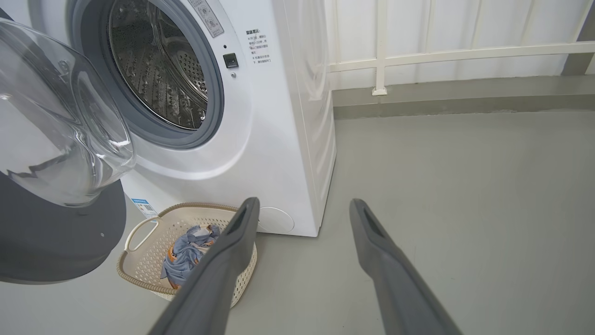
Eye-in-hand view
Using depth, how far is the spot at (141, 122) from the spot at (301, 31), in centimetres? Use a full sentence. In the real scene, the spot at (141, 122) and the spot at (301, 31) are separated by 41.0 centimetres, point to point.
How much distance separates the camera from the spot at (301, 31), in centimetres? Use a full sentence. The z-distance from the camera to the spot at (301, 31) is 40.6 centimetres.
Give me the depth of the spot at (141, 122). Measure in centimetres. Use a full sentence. Along the camera's viewing axis, the spot at (141, 122) is 52.5 centimetres out.
